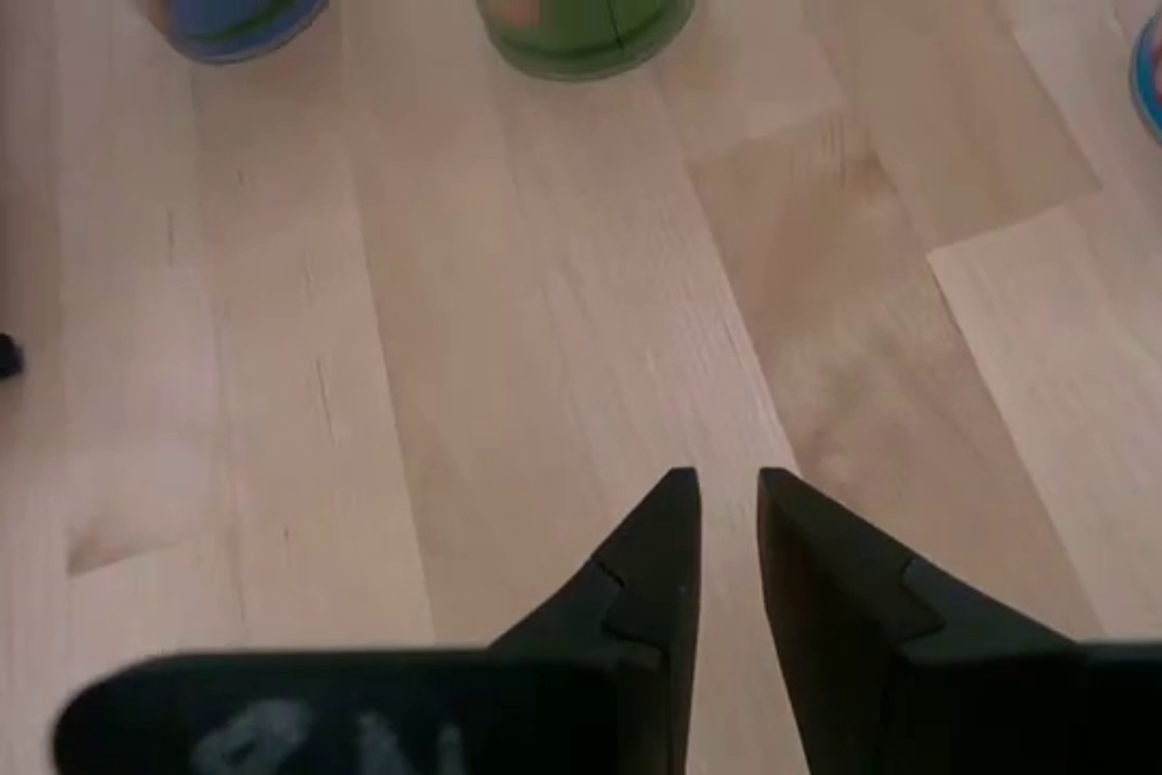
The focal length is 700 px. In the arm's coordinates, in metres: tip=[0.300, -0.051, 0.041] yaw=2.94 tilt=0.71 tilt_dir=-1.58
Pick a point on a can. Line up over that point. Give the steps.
Can: pixel (567, 39)
Going straight down, the gripper lands at: (758, 543)
Gap right in the picture ≈ -0.047 m
Gap up in the picture ≈ 0.137 m
Picture right, in the arm's axes = (cos(yaw), sin(yaw)) = (cos(2.94), sin(2.94)) = (-0.980, 0.200)
Picture up, in the arm's axes = (-sin(yaw), cos(yaw)) = (-0.200, -0.980)
Move = gap right * picture right + gap up * picture up = -0.047 * (-0.980, 0.200) + 0.137 * (-0.200, -0.980) = (0.019, -0.144) m
New position = tip + move = (0.300, -0.051) + (0.019, -0.144) = (0.319, -0.195) m
Distance to move = sqrt(0.019^2 + (-0.144)^2) = 0.145 m
Already lined up (within 0.02 m)? 0.145 >= 0.02, so no
